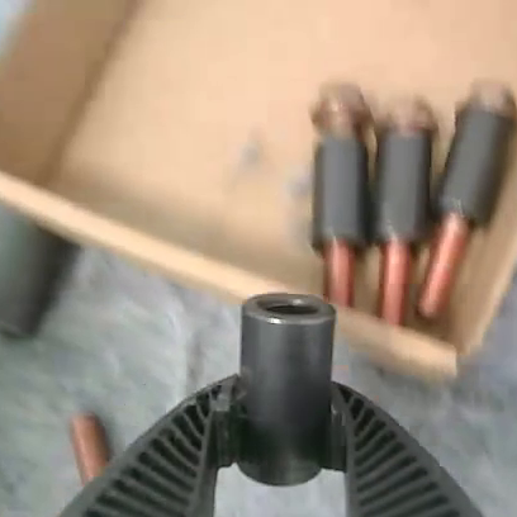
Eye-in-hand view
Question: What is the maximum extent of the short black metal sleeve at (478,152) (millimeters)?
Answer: 35 millimeters

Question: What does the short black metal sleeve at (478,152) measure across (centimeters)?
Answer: 1.7 centimeters

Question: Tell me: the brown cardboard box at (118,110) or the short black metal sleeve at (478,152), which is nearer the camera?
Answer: the short black metal sleeve

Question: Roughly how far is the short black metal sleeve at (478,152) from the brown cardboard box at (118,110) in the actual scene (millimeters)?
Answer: 130 millimeters

